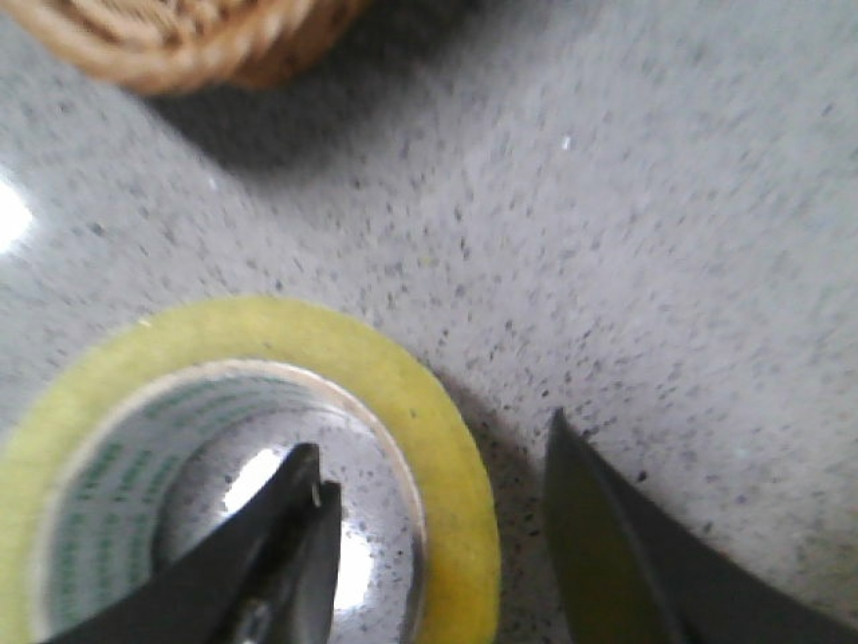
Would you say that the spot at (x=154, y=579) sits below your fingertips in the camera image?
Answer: Yes.
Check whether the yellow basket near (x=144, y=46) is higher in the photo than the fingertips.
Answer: Yes.
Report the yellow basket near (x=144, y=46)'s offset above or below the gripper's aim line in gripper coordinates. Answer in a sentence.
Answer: It's 7.3 cm up in the gripper's frame.
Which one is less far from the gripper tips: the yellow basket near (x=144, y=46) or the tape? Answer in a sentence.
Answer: That's the tape.
